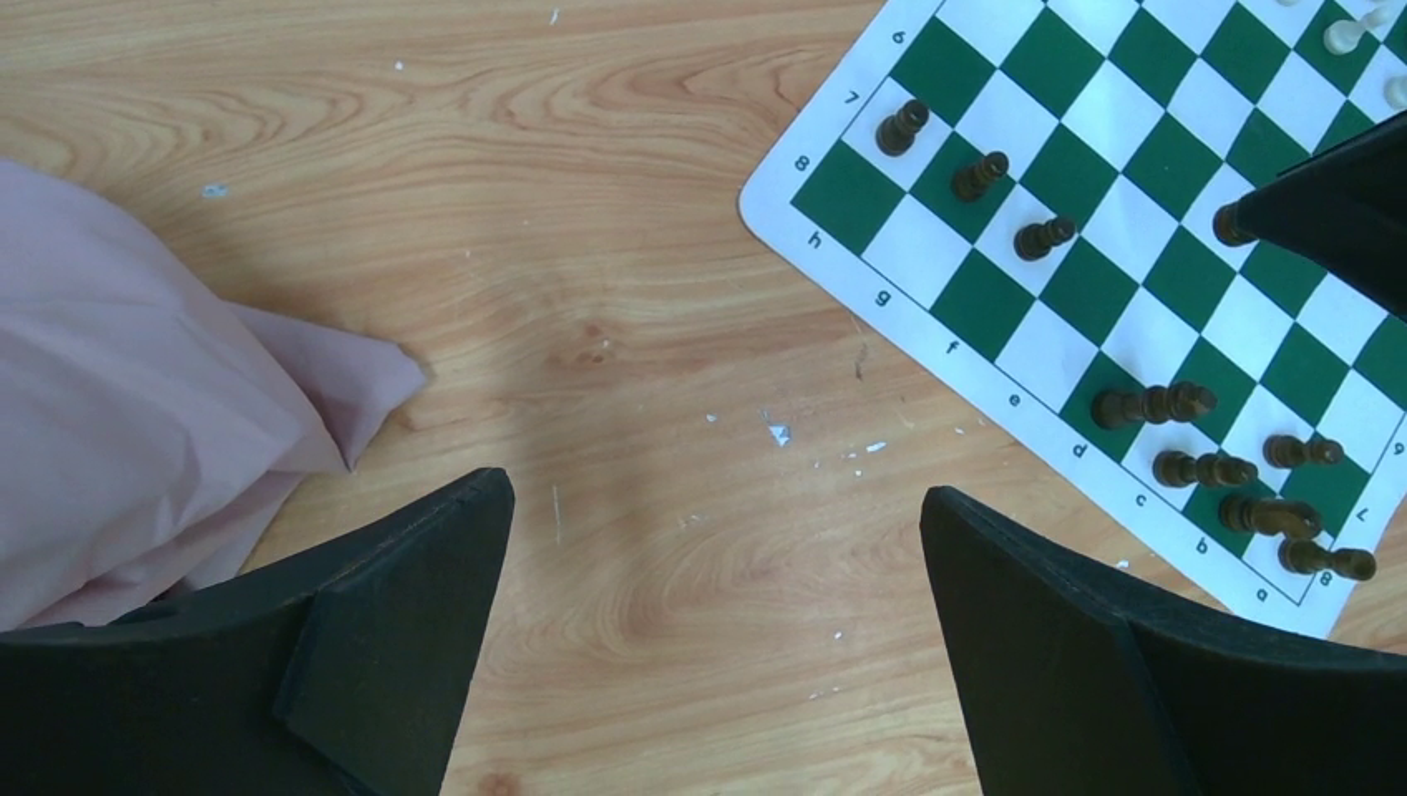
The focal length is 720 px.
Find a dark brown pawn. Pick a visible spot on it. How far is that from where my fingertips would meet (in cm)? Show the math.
Where the fingertips would meet: at (712, 494), depth ≈ 14.9 cm
Dark brown pawn: at (896, 131), depth ≈ 29.5 cm
Forward = object depth - fingertip depth = 29.5 - 14.9 = 14.6 cm
Right of the fingertips ≈ 7.6 cm
Down from the fingertips ≈ -13.2 cm
Total distance = sqrt(forward^2 + right^2 + down^2) = sqrt(14.6^2 + 7.6^2 + (-13.2)^2) = 21.1 cm
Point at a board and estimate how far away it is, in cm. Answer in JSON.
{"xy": [1150, 103], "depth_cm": 33.1}
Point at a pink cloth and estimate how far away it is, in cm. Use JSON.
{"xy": [183, 398], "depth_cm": 18.1}
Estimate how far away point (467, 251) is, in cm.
27.9
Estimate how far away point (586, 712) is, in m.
0.277
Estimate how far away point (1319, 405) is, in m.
0.337
